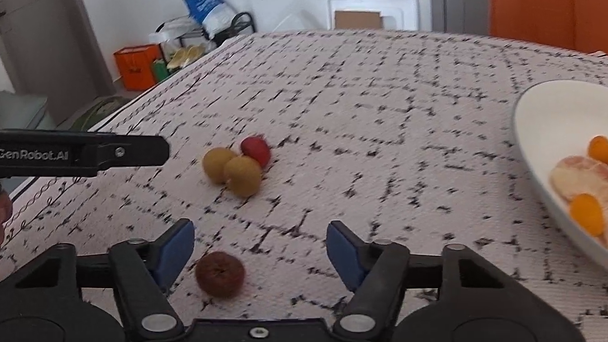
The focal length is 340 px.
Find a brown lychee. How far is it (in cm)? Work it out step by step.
Location: (220, 274)
Opposite edges: (197, 261), (242, 289)
Size in the image = √((242 - 197)² + (289 - 261)²) = 53 px
Actual size ≈ 2.7 cm
Distance = focal length · actual size / size in the image = 340 · 2.7 / 53 = 17.3 cm
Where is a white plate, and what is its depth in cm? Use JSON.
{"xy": [535, 136], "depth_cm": 17.3}
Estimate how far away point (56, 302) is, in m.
0.06
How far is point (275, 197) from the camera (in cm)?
22.4
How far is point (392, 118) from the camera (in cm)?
26.3
